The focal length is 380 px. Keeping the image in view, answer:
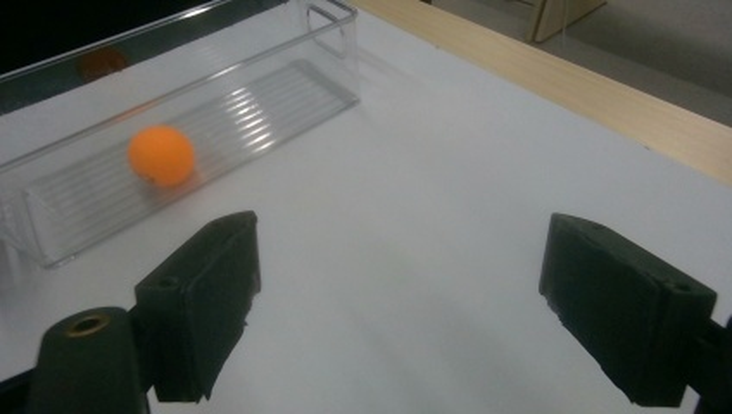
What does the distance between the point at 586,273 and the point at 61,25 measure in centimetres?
102.6

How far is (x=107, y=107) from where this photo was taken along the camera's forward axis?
282 millimetres

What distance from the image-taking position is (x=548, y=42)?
1651 mm

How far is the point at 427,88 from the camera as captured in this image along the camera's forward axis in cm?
32.9

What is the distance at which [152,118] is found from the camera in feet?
0.721

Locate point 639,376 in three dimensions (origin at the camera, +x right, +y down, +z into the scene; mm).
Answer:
(52, 32, 71)

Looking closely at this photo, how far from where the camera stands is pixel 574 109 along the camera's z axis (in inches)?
12.96

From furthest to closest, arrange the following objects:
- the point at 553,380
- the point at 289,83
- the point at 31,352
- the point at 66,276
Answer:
the point at 289,83 → the point at 66,276 → the point at 31,352 → the point at 553,380

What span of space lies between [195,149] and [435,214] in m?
0.192

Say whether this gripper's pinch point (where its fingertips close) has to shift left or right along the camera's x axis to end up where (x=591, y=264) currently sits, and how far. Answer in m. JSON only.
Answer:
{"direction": "right", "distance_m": 0.040}

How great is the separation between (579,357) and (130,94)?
1.131 feet

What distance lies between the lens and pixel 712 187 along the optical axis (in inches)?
9.65

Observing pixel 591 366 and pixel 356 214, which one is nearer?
pixel 591 366

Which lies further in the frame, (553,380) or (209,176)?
(209,176)

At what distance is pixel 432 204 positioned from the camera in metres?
0.249

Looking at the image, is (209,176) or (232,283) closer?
(232,283)

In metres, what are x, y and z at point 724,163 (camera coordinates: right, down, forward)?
(0.268, -0.033, 0.279)

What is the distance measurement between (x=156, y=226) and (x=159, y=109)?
8.0cm

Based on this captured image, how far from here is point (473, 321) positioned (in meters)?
0.199

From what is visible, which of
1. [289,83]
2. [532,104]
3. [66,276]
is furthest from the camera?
[289,83]

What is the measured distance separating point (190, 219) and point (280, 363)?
0.390 feet

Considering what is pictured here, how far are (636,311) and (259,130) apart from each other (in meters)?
0.282

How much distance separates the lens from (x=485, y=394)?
0.580 feet

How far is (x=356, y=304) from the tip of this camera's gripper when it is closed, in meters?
0.108

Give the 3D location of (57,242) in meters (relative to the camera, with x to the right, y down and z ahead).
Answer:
(-0.200, 0.023, 0.243)

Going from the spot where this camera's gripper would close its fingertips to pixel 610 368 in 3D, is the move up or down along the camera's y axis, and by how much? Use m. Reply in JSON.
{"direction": "down", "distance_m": 0.027}

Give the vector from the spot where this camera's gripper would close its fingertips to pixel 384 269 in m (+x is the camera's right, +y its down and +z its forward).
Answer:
(0.002, 0.031, 0.108)
